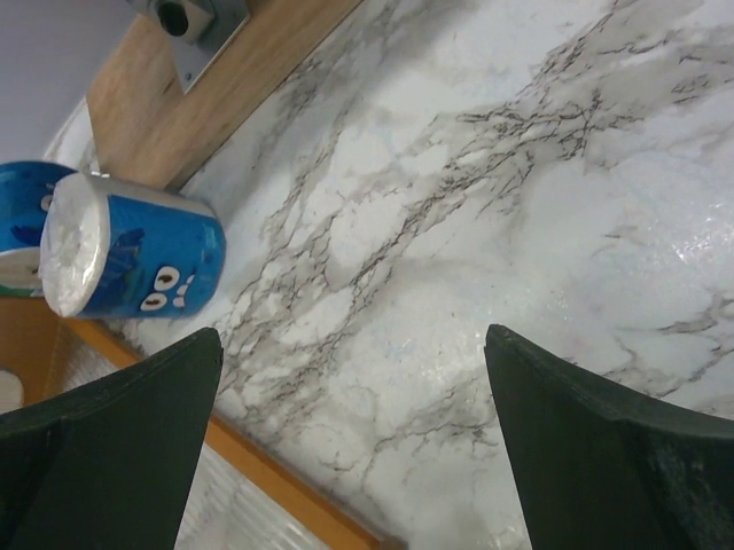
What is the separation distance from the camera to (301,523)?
315mm

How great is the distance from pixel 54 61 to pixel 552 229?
0.612 metres

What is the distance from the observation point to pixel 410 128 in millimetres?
292

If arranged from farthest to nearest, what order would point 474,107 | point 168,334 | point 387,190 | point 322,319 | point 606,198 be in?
point 168,334
point 322,319
point 387,190
point 474,107
point 606,198

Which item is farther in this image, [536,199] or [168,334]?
[168,334]

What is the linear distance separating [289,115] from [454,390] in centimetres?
24.5

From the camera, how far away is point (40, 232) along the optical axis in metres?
0.437

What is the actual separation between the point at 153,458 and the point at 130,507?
0.011m

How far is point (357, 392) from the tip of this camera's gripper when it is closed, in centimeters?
16.1

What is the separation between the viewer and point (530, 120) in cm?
24.7

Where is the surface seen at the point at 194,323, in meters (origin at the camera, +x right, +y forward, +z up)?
(-0.159, 0.407, -0.042)

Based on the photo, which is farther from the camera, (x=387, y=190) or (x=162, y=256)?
(x=162, y=256)

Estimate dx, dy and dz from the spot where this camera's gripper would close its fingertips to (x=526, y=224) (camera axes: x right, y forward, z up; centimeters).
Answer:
(9.1, 9.5, 4.9)

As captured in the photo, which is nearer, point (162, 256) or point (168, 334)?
point (162, 256)

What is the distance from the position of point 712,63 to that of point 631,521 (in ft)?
0.729

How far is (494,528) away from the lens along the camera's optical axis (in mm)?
241

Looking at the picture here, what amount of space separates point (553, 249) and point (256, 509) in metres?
0.286

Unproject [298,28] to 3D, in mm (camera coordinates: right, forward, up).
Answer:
(-54, 340, 190)

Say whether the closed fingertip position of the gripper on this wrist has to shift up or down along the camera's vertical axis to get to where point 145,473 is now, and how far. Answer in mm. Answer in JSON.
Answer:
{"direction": "down", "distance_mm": 24}

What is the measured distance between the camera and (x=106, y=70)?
52.2 cm

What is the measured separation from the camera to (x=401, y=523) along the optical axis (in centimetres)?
27.3

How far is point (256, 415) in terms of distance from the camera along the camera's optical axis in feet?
1.158

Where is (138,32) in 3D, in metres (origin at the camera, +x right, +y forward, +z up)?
(-0.252, 0.484, 0.266)

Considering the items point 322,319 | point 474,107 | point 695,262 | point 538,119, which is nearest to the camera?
point 695,262

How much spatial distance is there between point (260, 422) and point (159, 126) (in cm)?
30.5

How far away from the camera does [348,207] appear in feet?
1.037

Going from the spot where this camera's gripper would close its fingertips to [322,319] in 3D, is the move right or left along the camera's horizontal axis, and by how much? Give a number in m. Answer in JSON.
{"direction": "left", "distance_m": 0.028}
